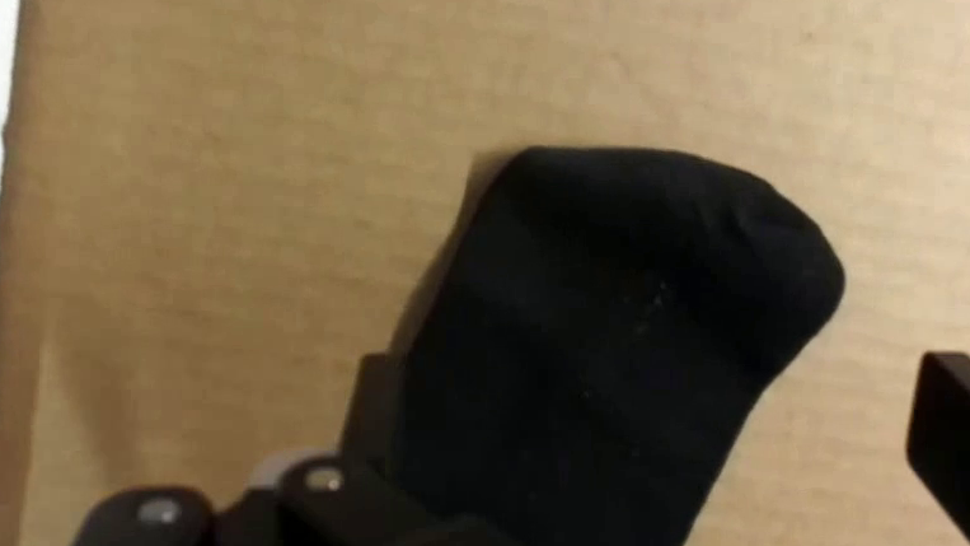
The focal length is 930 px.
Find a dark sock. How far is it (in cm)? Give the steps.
Pixel: (642, 287)
Edge pixels: (448, 272), (744, 420)
Span in pixels = sqrt((744 - 448)^2 + (420 - 272)^2) = 331 px
Real span ≈ 7.7 cm
Depth = focal length * real span / span in pixels = 930 * 7.7 / 331 = 21.6 cm
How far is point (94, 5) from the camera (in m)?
0.20
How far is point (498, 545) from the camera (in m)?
0.10
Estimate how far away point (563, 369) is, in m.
0.21
